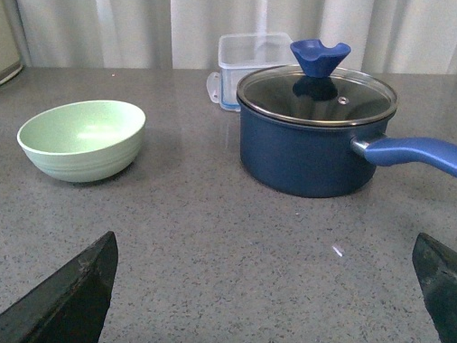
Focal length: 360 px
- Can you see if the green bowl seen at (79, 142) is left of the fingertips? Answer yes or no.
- yes
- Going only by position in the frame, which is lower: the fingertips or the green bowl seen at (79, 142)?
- the fingertips
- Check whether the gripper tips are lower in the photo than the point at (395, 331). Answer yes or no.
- no
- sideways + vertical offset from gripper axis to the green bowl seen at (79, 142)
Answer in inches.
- 7.7 in to the left, 5.3 in down
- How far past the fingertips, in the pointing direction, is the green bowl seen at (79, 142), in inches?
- 12.7 in
